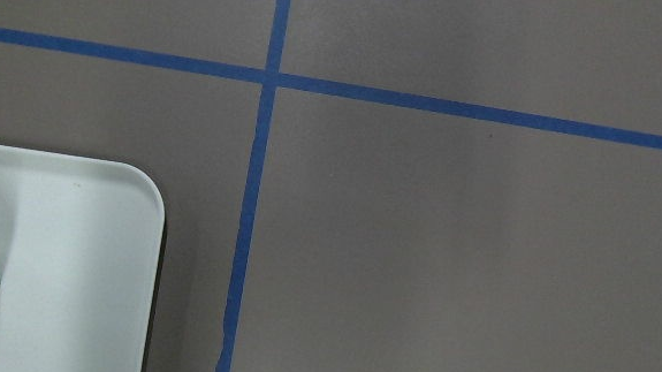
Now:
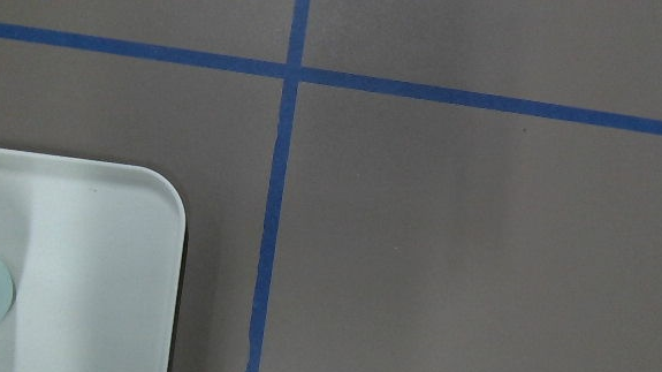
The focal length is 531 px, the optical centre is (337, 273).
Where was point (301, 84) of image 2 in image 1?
[279, 89]
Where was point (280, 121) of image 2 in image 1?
[257, 124]
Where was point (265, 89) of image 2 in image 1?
[243, 93]
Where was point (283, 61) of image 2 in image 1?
[262, 67]
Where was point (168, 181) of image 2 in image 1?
[149, 177]
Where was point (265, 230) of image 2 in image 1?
[240, 226]
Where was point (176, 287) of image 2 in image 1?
[154, 278]
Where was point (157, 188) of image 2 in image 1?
[138, 184]
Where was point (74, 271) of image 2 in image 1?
[57, 261]
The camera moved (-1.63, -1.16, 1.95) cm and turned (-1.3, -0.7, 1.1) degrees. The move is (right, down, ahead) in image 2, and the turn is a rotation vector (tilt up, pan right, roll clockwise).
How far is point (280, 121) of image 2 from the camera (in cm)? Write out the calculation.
Same point in image 1: (257, 124)
Lens distortion: small
Corrected for the turn = (257, 124) rotated by (1.3, 0.7, -1.1) degrees = (260, 113)
Parallax in x = 260 - 280 = -20 px
Pixels from centre = 260 - 337 = -77 px
Depth = (focal length · move right - pixels from centre · move ahead) / parallax = (531 · (-1.63) - (-77) · 1.95) / (-20) = (-865.53 - (-150.15)) / (-20) = -715.38 / (-20) = 35.8 cm
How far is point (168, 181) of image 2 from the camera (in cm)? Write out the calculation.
Same point in image 1: (149, 177)
Lens distortion: small
Corrected for the turn = (149, 177) rotated by (1.3, 0.7, -1.1) degrees = (154, 169)
Parallax in x = 154 - 168 = -14 px
Pixels from centre = 154 - 337 = -183 px
Depth = (focal length · move right - pixels from centre · move ahead) / parallax = (531 · (-1.63) - (-183) · 1.95) / (-14) = (-865.53 - (-356.85)) / (-14) = -508.68 / (-14) = 36.3 cm
